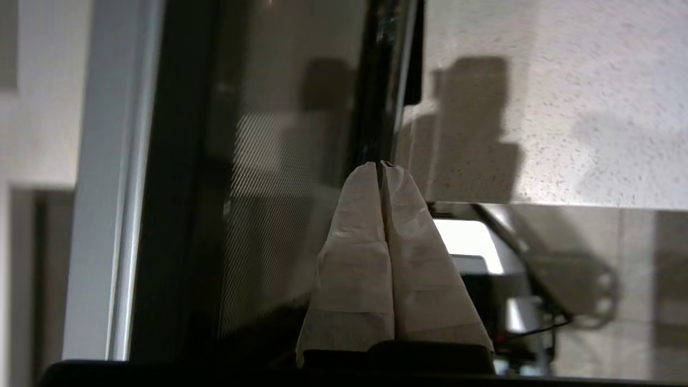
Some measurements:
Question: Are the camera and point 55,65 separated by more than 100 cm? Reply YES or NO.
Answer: NO

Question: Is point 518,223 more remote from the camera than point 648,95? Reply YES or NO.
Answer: YES

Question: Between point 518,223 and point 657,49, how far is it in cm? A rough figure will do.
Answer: 86

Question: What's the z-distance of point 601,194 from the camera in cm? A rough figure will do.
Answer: 29

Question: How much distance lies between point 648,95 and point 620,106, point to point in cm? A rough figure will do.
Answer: 2

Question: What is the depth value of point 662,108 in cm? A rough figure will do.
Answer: 27

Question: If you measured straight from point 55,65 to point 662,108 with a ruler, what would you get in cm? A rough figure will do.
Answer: 78

